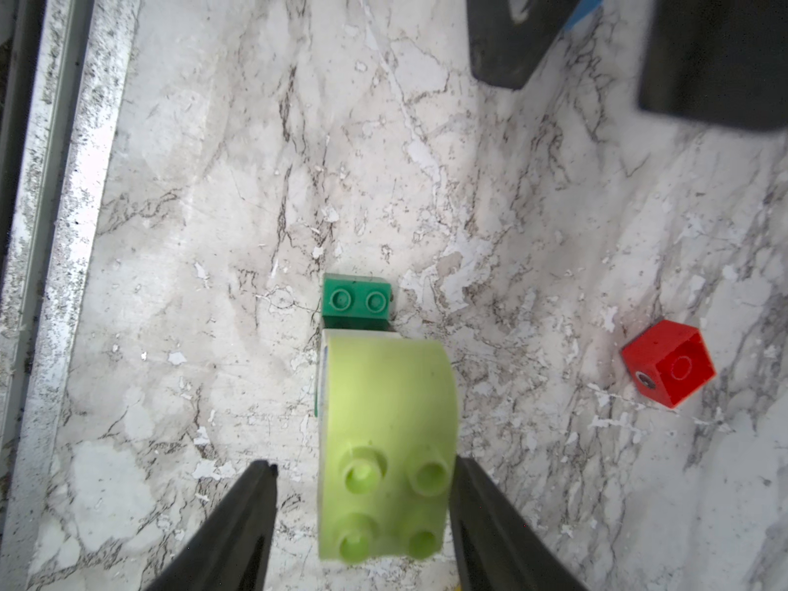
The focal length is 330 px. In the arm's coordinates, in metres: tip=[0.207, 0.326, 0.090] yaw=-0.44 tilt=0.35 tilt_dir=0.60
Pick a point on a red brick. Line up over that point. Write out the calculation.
Red brick: at (669, 363)
Going straight down, the gripper lands at: (356, 482)
Gap right in the image ≈ 0.186 m
Gap up in the image ≈ 0.002 m
Image right, in the arm's axes = (cos(yaw), sin(yaw)) = (cos(-0.44), sin(-0.44)) = (0.905, -0.426)
Image up, in the arm's axes = (-sin(yaw), cos(yaw)) = (0.426, 0.905)
Move = gap right × image right + gap up × image up = 0.186 × (0.905, -0.426) + 0.002 × (0.426, 0.905) = (0.169, -0.077) m
Goal = tip + move = (0.207, 0.326) + (0.169, -0.077) = (0.376, 0.249) m
Length of the move = √(0.169² + (-0.077)²) = 0.186 m
Lined up already (within 0.02 m)? 0.186 ≥ 0.02, so no
